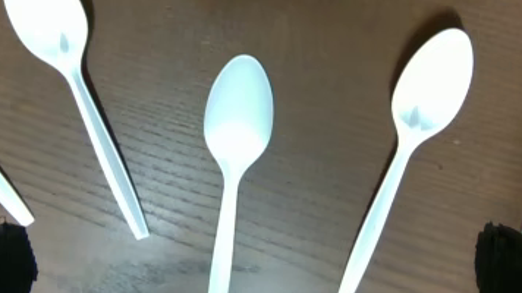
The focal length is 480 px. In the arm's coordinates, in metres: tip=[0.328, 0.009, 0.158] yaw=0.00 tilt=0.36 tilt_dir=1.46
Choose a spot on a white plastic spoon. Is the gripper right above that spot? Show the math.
White plastic spoon: pixel (239, 106)
Spot straight below the gripper: (233, 115)
Offset right in the image ≈ 0.003 m
Offset up in the image ≈ 0.005 m
Image right, in the arm's axes = (cos(yaw), sin(yaw)) = (cos(0.00), sin(0.00)) = (1.000, 0.000)
Image up, in the arm's axes = (-sin(yaw), cos(yaw)) = (0.000, 1.000)
Move = offset right · image right + offset up · image up = 0.003 · (1.000, 0.000) + 0.005 · (0.000, 1.000) = (0.003, 0.005) m
Goal = tip + move = (0.328, 0.009) + (0.003, 0.005) = (0.331, 0.014) m
Distance to move = √(0.003² + 0.005²) = 0.006 m
Lined up (within 0.02 m)? 0.006 < 0.02, so yes
